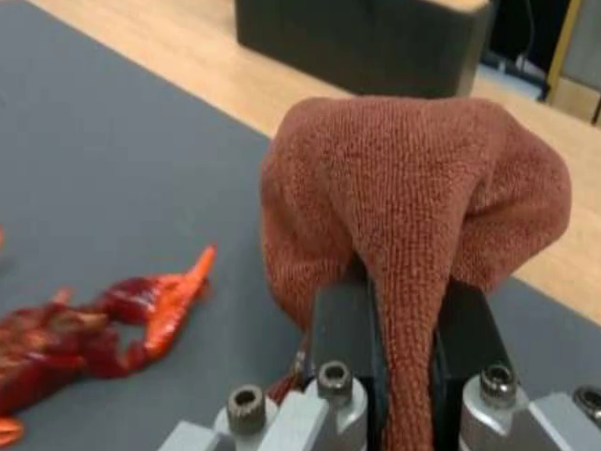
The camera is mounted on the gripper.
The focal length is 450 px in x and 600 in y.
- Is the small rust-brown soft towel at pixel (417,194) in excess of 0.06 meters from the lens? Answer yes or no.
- Yes
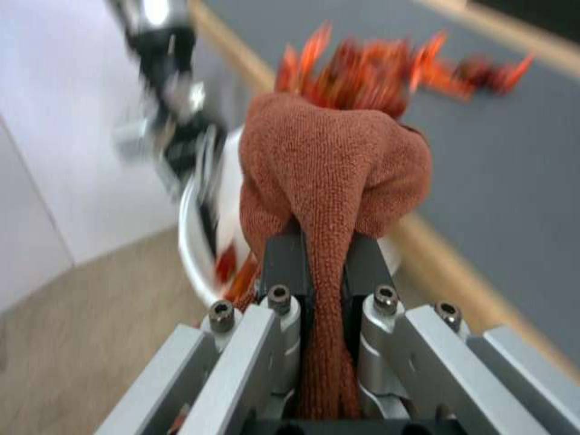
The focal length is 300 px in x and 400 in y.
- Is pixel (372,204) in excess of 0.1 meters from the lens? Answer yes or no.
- Yes
